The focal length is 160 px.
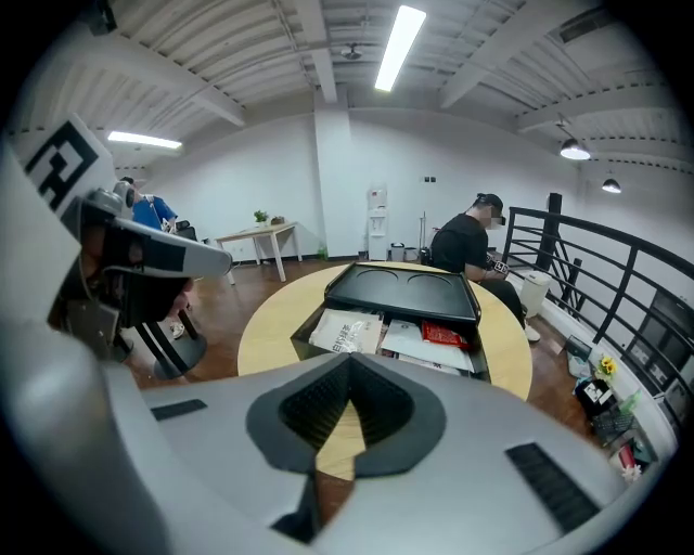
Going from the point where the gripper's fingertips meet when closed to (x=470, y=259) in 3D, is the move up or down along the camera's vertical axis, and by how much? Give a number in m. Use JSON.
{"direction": "up", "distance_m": 0.158}

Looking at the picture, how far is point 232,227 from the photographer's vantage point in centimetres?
283.7

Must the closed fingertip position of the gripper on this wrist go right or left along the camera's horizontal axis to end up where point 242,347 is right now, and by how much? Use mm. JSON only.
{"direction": "left", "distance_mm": 178}

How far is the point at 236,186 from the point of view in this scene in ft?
8.257

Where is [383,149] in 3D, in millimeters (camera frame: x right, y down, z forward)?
(579, -2050, 2252)

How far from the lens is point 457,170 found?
2.271 m

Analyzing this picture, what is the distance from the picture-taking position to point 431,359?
0.177m

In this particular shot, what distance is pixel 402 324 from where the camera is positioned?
0.238 meters

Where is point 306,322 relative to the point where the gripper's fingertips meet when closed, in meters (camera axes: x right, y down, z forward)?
(-0.051, 0.014, 0.116)

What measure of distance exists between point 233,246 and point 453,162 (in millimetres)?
4496

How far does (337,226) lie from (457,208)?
2179mm

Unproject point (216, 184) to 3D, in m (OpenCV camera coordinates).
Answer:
(-2.588, -1.780, 2.477)

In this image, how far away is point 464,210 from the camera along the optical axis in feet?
8.279

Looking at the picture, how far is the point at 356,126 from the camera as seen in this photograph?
2113 millimetres

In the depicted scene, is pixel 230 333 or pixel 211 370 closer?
pixel 211 370

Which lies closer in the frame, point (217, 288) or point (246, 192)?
point (217, 288)

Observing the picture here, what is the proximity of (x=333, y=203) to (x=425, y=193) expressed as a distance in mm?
1581

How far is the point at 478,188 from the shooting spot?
2.327 m

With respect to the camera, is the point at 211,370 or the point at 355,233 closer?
the point at 211,370

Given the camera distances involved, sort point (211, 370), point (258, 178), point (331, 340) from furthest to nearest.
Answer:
1. point (258, 178)
2. point (211, 370)
3. point (331, 340)

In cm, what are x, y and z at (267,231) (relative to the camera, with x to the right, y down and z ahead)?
(-101.8, -55.3, 192.0)

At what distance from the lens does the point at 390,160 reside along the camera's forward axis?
232.4 cm

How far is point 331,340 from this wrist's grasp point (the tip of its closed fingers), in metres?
0.111

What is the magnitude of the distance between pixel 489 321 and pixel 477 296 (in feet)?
0.331

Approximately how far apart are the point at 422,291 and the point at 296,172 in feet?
9.786

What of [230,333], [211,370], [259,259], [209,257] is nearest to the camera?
[209,257]

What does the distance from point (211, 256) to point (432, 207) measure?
314.6cm
